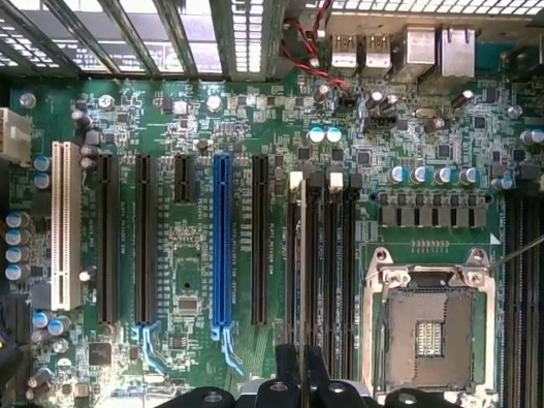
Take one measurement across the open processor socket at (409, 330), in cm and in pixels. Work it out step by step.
Actual size ≈ 7.6 cm
Edge pixels: (362, 330), (494, 330)
Size in pixels = 494 − 362 = 132 px
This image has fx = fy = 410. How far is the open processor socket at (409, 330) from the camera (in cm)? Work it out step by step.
Distance from the camera = focal length × actual size / size in pixels = 410 × 7.6 / 132 = 23.6 cm
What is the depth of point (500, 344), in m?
0.230
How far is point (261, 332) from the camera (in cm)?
22.4
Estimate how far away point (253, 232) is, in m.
0.215
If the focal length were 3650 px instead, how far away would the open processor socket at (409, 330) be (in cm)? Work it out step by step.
Distance from the camera = focal length × actual size / size in pixels = 3650 × 7.6 / 132 = 210.2 cm
